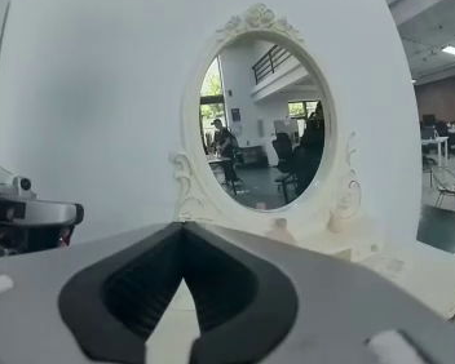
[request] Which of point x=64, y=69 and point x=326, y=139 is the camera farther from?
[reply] Probably point x=326, y=139.
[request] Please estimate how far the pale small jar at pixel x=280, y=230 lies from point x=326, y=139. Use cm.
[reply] 34.4 cm or so.
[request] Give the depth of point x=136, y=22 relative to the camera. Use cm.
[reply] Roughly 41.3 cm.
